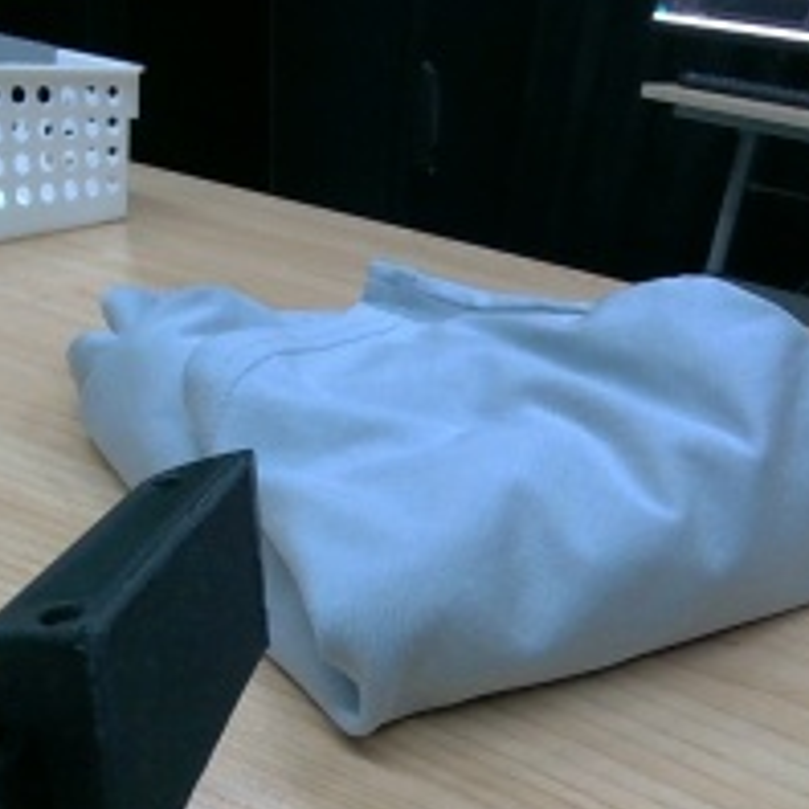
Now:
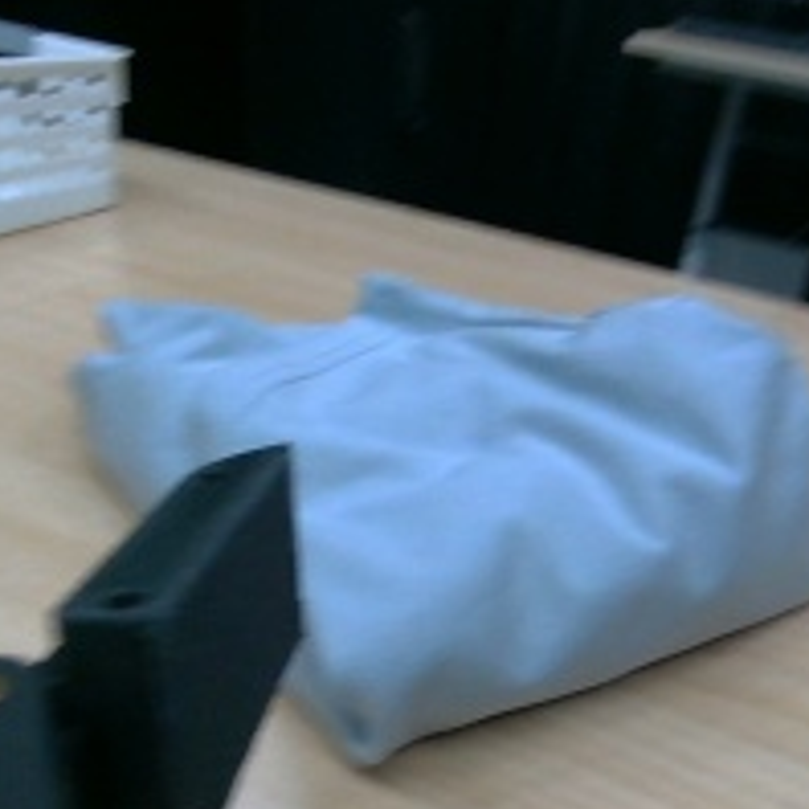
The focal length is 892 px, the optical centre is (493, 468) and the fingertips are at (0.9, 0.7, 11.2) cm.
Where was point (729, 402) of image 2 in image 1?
[745, 375]
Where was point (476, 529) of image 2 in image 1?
[478, 491]
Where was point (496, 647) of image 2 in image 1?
[499, 611]
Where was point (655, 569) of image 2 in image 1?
[669, 539]
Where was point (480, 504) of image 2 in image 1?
[483, 468]
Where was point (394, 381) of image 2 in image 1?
[398, 359]
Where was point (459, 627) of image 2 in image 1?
[460, 587]
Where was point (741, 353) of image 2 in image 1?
[758, 327]
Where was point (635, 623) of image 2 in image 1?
[647, 597]
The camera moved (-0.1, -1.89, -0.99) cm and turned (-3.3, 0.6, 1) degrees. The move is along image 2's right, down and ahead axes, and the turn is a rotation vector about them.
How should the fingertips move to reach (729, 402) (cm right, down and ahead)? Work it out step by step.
In image 1: (745, 375)
Lens distortion: small
With the camera's turn undone = (745, 375) rotated by (3.3, -0.6, -1) degrees = (735, 319)
Parallax in y = 319 - 402 = -83 px
Pixels from centre = 319 - 468 = -149 px
Depth = (focal length * move down - pixels from centre * move ahead) / parallax = (892 * (-1.89) - (-149) * (-0.99)) / (-83) = (-1685.88 - 147.51) / (-83) = -1833.39 / (-83) = 22.1 cm
Right of the camera = (x - centre x) * depth / focal length = (729 - 493) * 22.1 / 892 = 5.8 cm
Down from the camera = (y - centre y) * depth / focal length = (402 - 468) * 22.1 / 892 = -1.6 cm
Offset = (right, down, depth) - fingertips = (5.8, -1.6, 22.1) - (0.9, 0.7, 11.2) = (4.9, -2.3, 10.9) cm
Would closing now pinch that exact spot? no
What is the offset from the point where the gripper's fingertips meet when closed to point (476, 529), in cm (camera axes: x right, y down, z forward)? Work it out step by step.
In image 1: (478, 491)
Lens distortion: small
With the camera's turn undone = (478, 491) rotated by (3.3, -0.6, -1) degrees = (469, 440)
Parallax in y = 440 - 529 = -89 px
Pixels from centre = 440 - 468 = -28 px
Depth = (focal length * move down - pixels from centre * move ahead) / parallax = (892 * (-1.89) - (-28) * (-0.99)) / (-89) = (-1685.88 - 27.72) / (-89) = -1713.6 / (-89) = 19.3 cm
Right of the camera = (x - centre x) * depth / focal length = (476 - 493) * 19.3 / 892 = -0.4 cm
Down from the camera = (y - centre y) * depth / focal length = (529 - 468) * 19.3 / 892 = 1.3 cm
Offset = (right, down, depth) - fingertips = (-0.4, 1.3, 19.3) - (0.9, 0.7, 11.2) = (-1.3, 0.6, 8.1) cm
Would closing now pinch that exact spot? no
